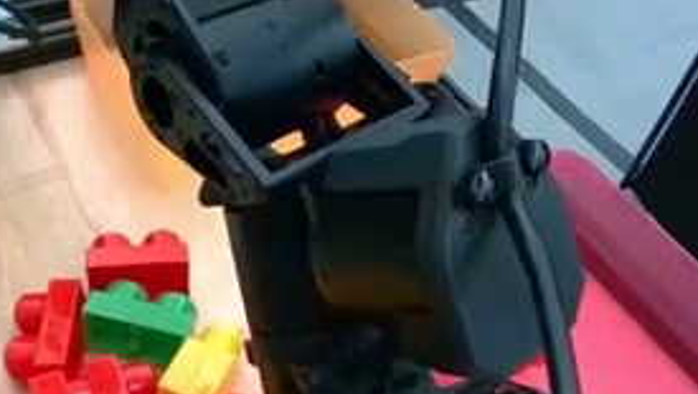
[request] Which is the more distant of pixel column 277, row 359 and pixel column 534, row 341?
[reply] pixel column 277, row 359
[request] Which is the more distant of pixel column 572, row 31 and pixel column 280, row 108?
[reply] pixel column 572, row 31
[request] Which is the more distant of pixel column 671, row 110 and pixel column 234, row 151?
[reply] pixel column 671, row 110
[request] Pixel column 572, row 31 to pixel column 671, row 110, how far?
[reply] 0.741 m
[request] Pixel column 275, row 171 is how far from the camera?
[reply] 0.259 m
